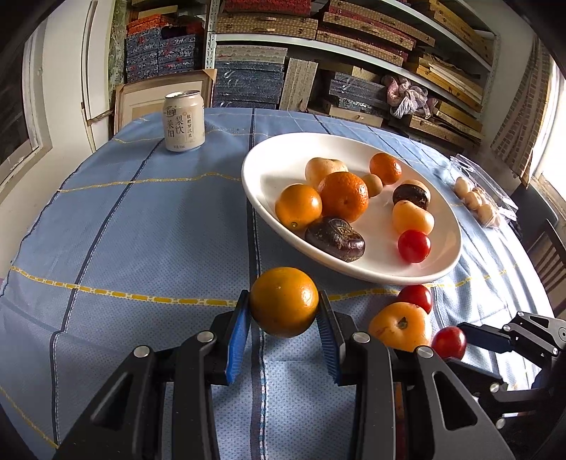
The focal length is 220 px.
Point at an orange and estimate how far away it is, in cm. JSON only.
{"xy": [284, 306], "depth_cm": 9.9}
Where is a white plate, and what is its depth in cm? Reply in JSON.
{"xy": [269, 170], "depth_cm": 23.4}
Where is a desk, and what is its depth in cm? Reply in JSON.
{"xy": [142, 230], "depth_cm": 17.5}
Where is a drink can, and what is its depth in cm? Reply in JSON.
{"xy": [184, 121], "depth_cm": 24.8}
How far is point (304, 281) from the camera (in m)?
0.107
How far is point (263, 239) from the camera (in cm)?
18.8
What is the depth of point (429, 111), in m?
0.949
